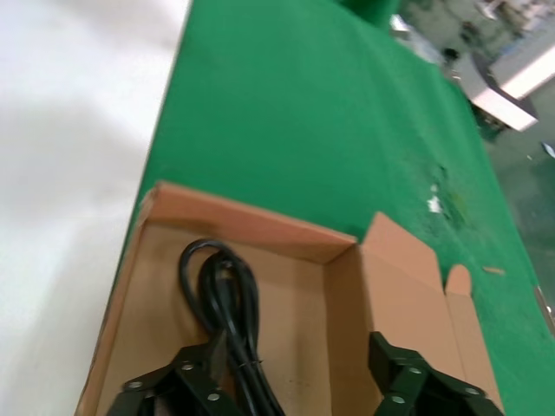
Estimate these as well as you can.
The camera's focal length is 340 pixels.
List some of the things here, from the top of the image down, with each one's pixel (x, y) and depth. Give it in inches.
open cardboard box: [323, 292], 12.7 in
black power cable: [228, 301], 10.0 in

